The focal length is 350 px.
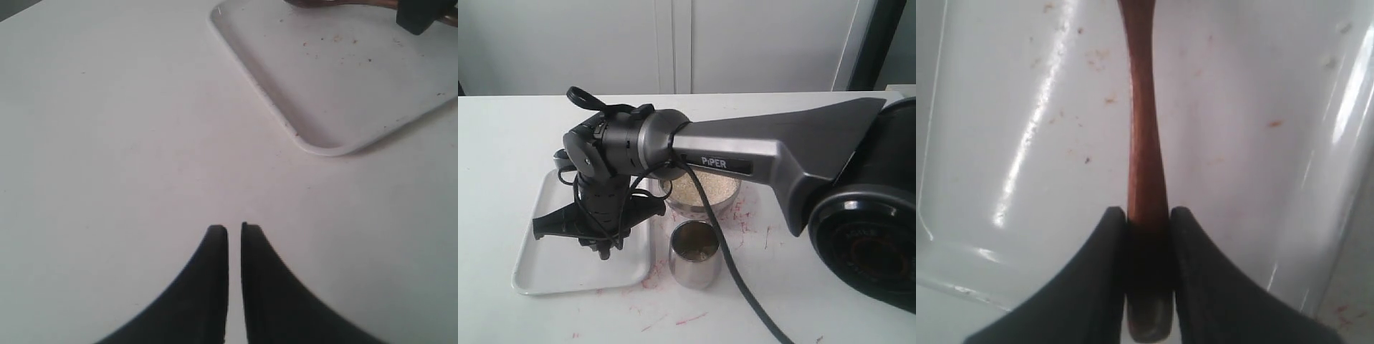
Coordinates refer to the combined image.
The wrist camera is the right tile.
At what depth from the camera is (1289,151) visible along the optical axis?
0.140 meters

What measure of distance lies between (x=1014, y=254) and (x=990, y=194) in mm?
29

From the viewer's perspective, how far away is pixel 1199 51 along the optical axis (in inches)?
5.63

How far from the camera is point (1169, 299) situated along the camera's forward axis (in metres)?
0.106

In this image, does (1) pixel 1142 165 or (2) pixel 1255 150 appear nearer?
(1) pixel 1142 165

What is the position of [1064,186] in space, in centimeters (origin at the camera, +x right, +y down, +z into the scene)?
(-3.5, 1.3, 15.6)

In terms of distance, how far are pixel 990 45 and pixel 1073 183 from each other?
0.071 meters

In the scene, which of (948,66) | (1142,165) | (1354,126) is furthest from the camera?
(948,66)

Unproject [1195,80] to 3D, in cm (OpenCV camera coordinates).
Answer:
(2.1, -3.1, 14.4)

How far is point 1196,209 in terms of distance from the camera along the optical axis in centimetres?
14.7

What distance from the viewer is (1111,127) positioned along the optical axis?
150 mm

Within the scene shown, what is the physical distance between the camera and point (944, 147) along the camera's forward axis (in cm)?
16.2

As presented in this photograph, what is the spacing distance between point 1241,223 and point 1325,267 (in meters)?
0.036

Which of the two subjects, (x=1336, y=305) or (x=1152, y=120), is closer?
(x=1152, y=120)

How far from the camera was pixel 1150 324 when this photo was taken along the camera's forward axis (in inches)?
4.14

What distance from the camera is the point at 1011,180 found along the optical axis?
0.159 metres

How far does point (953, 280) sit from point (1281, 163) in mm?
157
